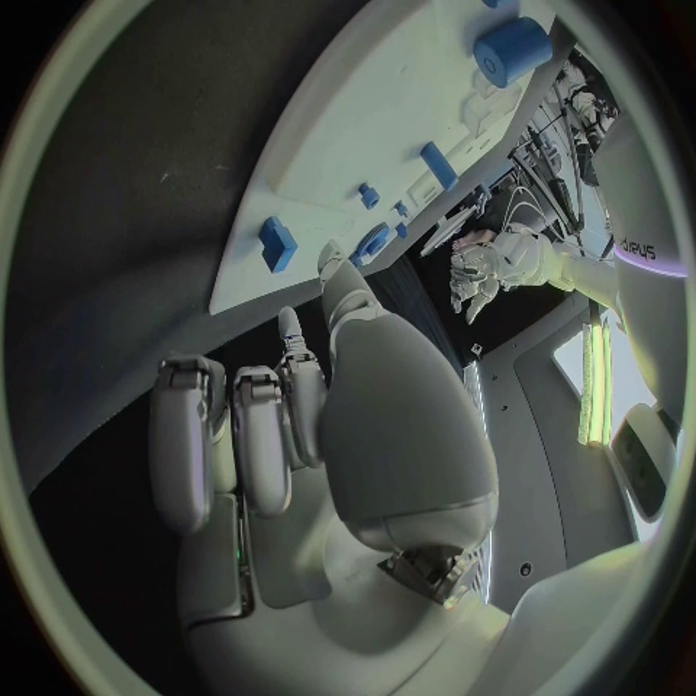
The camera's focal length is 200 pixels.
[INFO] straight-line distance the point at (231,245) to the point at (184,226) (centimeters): 3
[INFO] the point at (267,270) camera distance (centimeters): 17
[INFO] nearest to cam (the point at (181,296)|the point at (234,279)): point at (181,296)
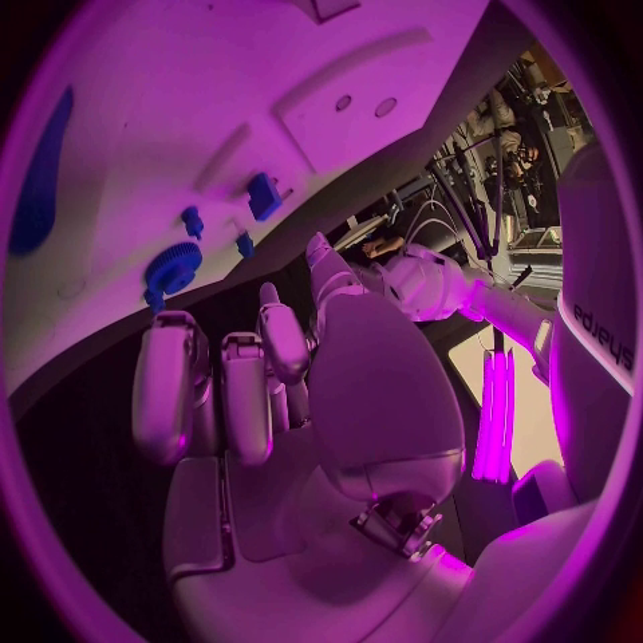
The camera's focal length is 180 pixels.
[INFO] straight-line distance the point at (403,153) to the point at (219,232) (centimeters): 32
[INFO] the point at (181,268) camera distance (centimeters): 14
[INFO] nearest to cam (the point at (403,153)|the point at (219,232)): point at (219,232)
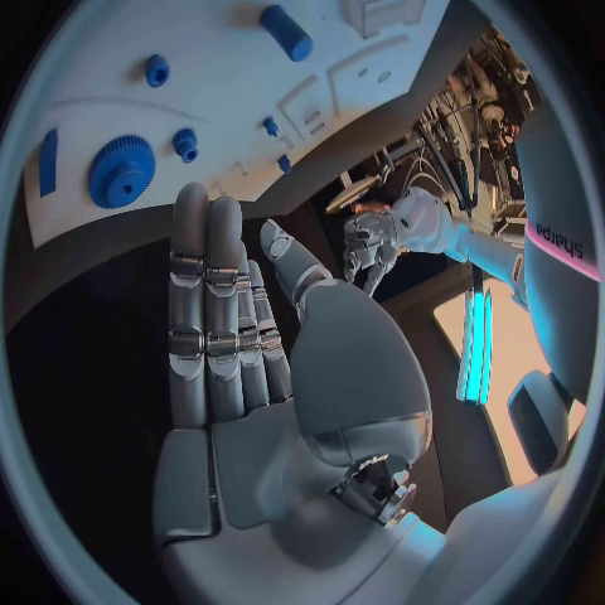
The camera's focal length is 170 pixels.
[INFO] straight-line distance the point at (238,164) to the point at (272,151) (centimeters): 6
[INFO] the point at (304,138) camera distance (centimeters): 22
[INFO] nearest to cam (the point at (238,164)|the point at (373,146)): point at (238,164)
